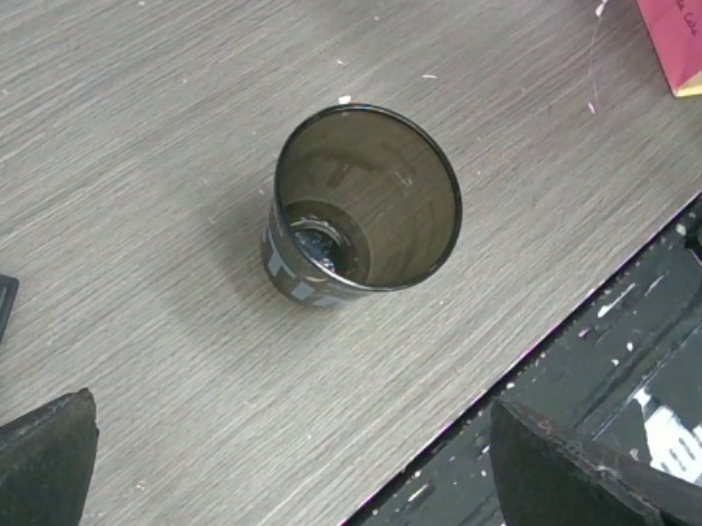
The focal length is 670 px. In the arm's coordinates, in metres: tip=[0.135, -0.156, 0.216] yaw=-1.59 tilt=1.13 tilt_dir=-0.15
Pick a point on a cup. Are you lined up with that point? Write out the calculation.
Cup: pixel (364, 222)
Where the gripper would land if lowered straight down: (185, 455)
Error right in the picture ≈ 0.088 m
Error up in the picture ≈ 0.126 m
Picture right, in the arm's axes = (cos(yaw), sin(yaw)) = (cos(-1.59), sin(-1.59)) = (-0.019, -1.000)
Picture up, in the arm's axes = (-sin(yaw), cos(yaw)) = (1.000, -0.019)
Move = error right * picture right + error up * picture up = 0.088 * (-0.019, -1.000) + 0.126 * (1.000, -0.019) = (0.124, -0.090) m
New position = tip + move = (0.135, -0.156) + (0.124, -0.090) = (0.259, -0.246) m
Distance to move = sqrt(0.124^2 + (-0.090)^2) = 0.153 m
Lined up (within 0.02 m)? 0.153 >= 0.02, so no
